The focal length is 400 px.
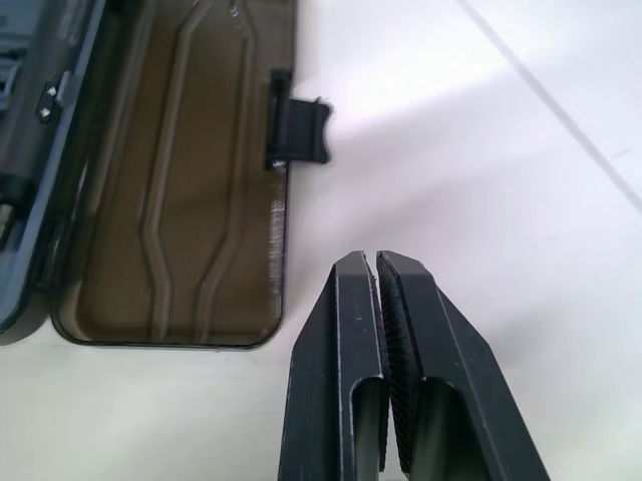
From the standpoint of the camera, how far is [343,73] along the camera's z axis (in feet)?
0.655

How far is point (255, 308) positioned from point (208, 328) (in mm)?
18

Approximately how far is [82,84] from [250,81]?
2.69 inches

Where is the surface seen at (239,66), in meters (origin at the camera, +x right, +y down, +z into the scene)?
(-0.036, -0.081, 0.183)

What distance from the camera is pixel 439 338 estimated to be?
0.212 feet

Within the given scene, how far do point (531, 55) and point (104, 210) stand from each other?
24.1cm

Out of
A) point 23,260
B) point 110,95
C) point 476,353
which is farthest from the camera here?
point 110,95

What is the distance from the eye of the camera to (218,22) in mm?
191

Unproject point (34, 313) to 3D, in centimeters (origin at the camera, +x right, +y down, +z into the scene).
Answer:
(-9.4, 2.4, 13.1)

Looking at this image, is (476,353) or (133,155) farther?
(133,155)

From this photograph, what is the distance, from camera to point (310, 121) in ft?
0.589

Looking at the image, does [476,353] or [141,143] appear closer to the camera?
[476,353]

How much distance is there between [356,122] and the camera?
0.189 metres

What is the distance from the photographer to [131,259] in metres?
0.143

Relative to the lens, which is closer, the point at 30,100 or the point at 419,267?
the point at 419,267

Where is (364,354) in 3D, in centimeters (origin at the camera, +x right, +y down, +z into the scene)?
(0.7, 1.8, 6.2)

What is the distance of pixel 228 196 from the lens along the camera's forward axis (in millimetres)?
157

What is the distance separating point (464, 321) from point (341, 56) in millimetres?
174

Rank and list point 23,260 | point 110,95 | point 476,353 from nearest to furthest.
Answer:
point 476,353, point 23,260, point 110,95

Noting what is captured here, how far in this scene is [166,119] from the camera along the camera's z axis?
0.546ft

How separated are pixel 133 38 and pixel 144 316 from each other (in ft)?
0.423

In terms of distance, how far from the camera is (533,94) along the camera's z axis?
21.7 centimetres

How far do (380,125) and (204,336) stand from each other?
12.5 cm
